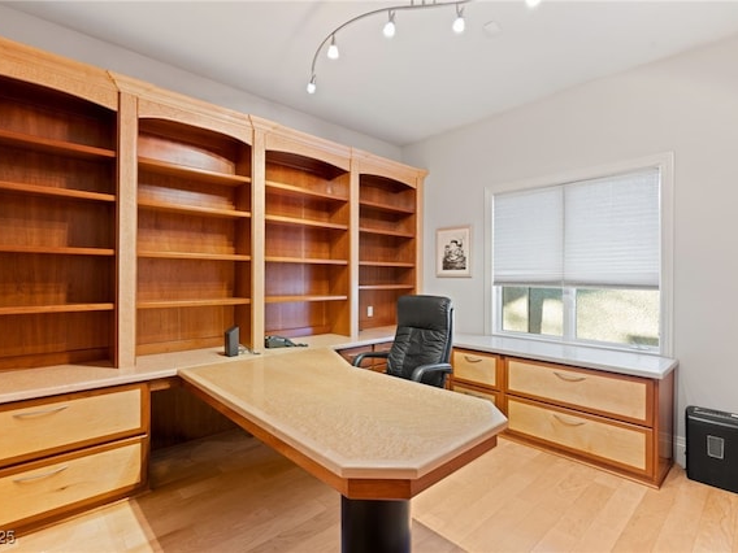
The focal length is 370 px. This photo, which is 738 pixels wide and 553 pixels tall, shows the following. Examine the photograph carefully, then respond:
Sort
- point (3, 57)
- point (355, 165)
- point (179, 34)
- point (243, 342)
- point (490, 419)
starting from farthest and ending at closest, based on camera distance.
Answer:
1. point (355, 165)
2. point (243, 342)
3. point (179, 34)
4. point (3, 57)
5. point (490, 419)

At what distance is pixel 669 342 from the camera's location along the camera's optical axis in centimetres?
275

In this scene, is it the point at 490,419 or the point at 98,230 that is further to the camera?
the point at 98,230

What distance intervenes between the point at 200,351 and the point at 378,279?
2.11 meters

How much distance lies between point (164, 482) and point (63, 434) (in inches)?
29.0

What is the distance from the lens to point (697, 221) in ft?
8.64

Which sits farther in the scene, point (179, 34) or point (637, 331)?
point (637, 331)

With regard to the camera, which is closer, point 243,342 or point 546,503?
point 546,503

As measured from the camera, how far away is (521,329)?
3636 millimetres

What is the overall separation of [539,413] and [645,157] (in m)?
2.09

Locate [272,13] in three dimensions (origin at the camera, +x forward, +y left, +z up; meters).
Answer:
(2.18, 0.59, 1.59)

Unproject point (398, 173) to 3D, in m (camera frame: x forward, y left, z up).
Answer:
(3.97, -0.31, 1.12)

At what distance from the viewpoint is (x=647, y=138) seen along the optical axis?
282 centimetres

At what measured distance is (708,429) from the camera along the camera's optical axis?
2374 mm

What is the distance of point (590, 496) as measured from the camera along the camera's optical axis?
7.44ft

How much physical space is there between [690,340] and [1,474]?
4.18 m

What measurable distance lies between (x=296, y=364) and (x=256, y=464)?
3.06 feet

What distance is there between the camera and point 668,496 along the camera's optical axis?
2269 millimetres

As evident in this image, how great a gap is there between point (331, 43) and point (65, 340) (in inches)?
102

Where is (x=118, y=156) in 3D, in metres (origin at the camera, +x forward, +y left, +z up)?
(2.20, 1.54, 0.74)

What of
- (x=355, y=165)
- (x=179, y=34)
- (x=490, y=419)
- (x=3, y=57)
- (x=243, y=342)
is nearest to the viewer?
(x=490, y=419)

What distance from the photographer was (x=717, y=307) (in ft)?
8.40

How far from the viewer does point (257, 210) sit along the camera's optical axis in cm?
282
